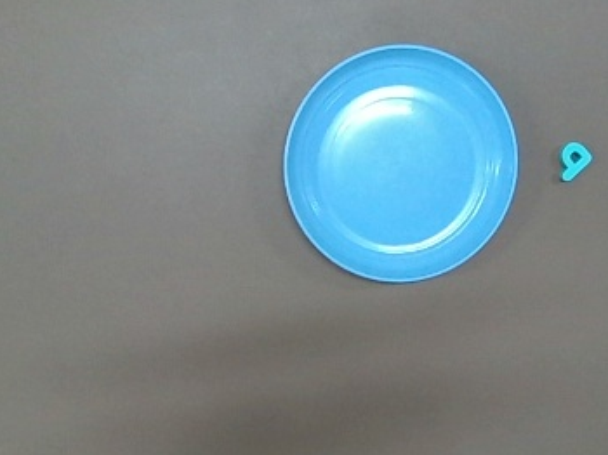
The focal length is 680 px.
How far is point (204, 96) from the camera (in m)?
0.575
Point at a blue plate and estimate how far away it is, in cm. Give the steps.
Pixel: (402, 155)
Edge pixels: (401, 46), (401, 282)
Size in pixels = 282 - 46 = 236 px
True size ≈ 19.7 cm
Distance from the camera = focal length × true size / size in pixels = 680 × 19.7 / 236 = 56.8 cm
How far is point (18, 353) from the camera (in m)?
0.606
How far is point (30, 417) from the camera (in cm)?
61.5
